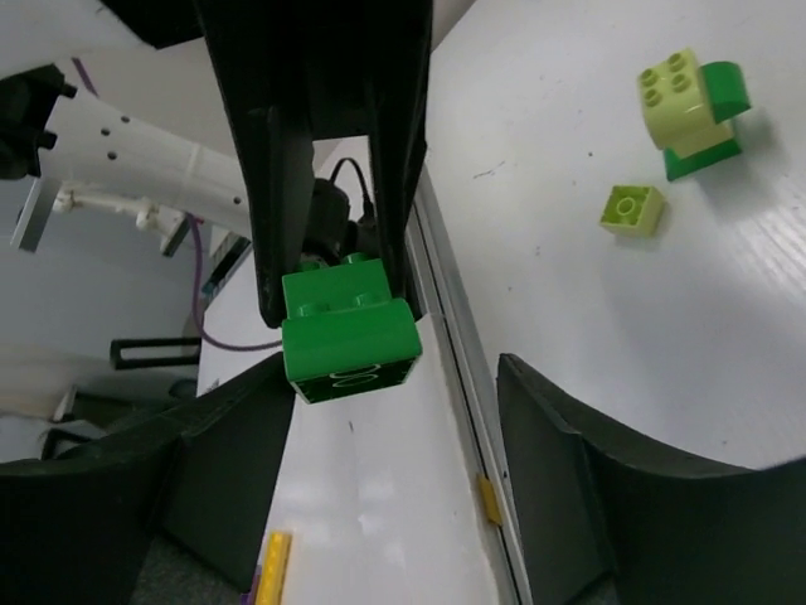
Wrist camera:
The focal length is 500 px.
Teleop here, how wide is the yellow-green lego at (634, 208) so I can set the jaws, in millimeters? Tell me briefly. Measured across, the yellow-green lego at (634, 208) comes to 37 mm.
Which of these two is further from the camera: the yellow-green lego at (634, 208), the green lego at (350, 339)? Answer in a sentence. Out of the yellow-green lego at (634, 208) and the green lego at (350, 339), the one further from the camera is the yellow-green lego.
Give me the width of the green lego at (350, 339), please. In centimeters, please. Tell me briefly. Width-wise, the green lego at (350, 339) comes in at 3.1 cm.
